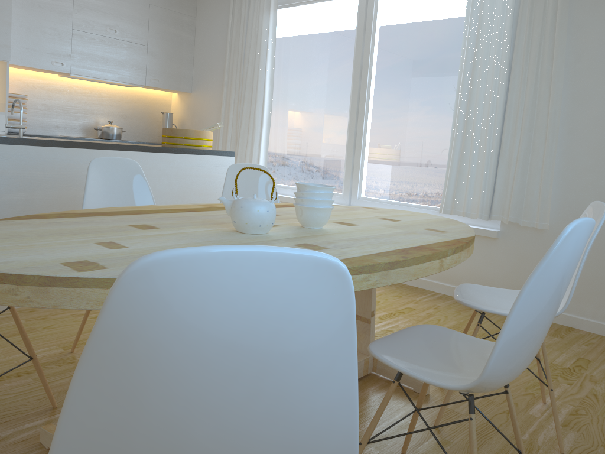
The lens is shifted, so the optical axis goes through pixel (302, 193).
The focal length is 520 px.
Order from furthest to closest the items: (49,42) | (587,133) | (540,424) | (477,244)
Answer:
(49,42), (477,244), (587,133), (540,424)

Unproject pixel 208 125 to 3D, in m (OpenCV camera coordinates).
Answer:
(-1.04, -0.77, 5.82)

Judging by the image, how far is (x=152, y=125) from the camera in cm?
613

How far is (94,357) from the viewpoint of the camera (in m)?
0.57

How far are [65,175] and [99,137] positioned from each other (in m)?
2.60

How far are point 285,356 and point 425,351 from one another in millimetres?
1017

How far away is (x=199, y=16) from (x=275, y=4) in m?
1.23

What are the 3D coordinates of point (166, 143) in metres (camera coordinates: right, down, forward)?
(-1.00, -0.37, 3.84)

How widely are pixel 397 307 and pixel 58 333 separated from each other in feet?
6.81

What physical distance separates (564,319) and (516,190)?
89 cm

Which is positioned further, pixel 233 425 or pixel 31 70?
pixel 31 70

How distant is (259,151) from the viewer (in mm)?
5156

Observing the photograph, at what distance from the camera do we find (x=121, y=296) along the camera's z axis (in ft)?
1.77

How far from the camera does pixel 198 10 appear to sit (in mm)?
5915

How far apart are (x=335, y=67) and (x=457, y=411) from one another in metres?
3.33

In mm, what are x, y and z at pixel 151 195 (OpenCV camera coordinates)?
(-756, 10, 2620)

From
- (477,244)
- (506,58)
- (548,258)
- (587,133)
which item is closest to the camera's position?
(548,258)

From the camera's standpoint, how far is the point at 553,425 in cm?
207

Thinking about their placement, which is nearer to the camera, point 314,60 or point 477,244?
point 477,244

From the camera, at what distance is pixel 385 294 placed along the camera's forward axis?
382 centimetres

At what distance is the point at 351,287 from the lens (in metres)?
0.62

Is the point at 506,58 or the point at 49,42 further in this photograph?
the point at 49,42

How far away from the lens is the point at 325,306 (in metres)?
0.61
